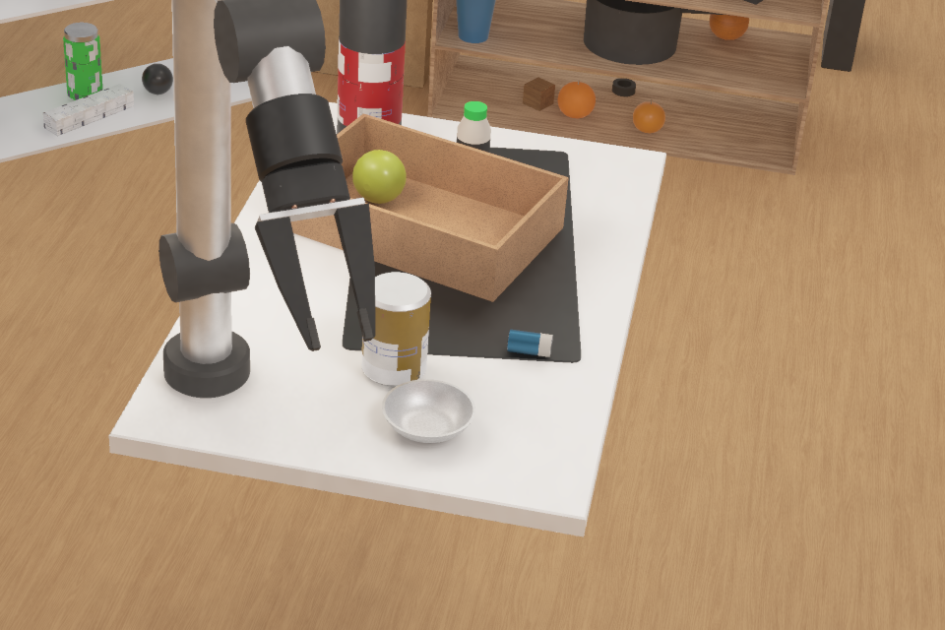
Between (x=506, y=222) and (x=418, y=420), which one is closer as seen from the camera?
(x=418, y=420)

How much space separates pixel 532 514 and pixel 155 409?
432mm

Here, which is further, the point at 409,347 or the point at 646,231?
the point at 646,231

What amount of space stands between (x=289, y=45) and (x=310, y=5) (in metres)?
0.042

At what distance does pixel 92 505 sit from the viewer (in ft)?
8.961

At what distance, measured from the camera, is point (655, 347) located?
10.367 ft

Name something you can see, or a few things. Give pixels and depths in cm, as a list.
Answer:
- battery [530,343]: 207.5 cm
- can [398,330]: 197.7 cm

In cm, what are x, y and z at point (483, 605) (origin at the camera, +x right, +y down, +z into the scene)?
(1.6, 42.0, 260.7)

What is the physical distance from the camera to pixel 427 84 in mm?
3917

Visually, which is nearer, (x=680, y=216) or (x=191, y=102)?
(x=191, y=102)

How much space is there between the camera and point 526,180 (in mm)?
2308

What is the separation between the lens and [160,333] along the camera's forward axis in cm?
310.4

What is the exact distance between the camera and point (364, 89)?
2382 millimetres

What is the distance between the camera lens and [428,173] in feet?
7.796

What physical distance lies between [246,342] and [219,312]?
85 millimetres

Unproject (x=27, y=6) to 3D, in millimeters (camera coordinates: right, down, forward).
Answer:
(-846, -586, 3429)

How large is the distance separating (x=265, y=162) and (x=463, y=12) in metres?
2.178

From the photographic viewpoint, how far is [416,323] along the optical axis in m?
1.982
